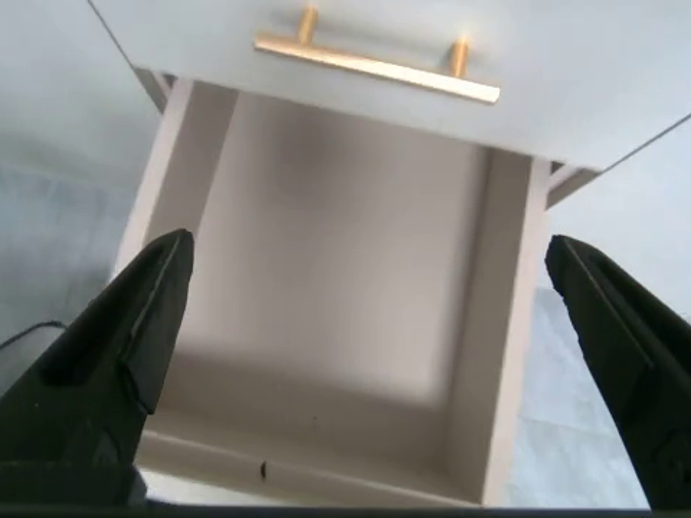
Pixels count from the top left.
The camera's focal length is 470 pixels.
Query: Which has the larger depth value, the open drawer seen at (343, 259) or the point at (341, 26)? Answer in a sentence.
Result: Looking at the open drawer seen at (343, 259) and the point at (341, 26), the one further back is the open drawer seen at (343, 259).
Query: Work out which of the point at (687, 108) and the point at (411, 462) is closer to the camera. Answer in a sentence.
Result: Checking the point at (687, 108) against the point at (411, 462), the one with less depth is the point at (687, 108).
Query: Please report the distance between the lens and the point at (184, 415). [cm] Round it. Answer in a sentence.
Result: From the look of it, the point at (184, 415) is 50 centimetres from the camera.
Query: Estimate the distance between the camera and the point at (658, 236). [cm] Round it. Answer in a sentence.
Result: The camera sees the point at (658, 236) at a depth of 54 centimetres.
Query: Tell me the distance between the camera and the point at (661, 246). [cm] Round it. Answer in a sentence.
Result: Relative to the camera, the point at (661, 246) sits at a depth of 58 centimetres.
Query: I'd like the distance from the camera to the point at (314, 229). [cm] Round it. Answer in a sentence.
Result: From where the picture was taken, the point at (314, 229) is about 57 centimetres away.
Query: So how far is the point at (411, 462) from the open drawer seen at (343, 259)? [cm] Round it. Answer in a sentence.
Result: The point at (411, 462) and the open drawer seen at (343, 259) are 24 centimetres apart.
